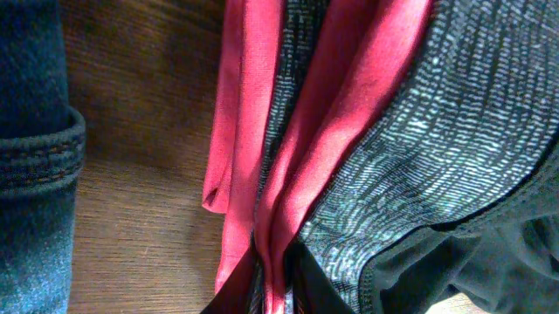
Depth reading at pixel 87,217?
Answer: 90 millimeters
What distance separates pixel 86,211 from pixel 241,176?
Answer: 52 millimeters
What depth would a depth sensor at the camera report for pixel 210,256?
Answer: 113 millimeters
Depth estimate for pixel 193,97, please.
Answer: 85 millimeters
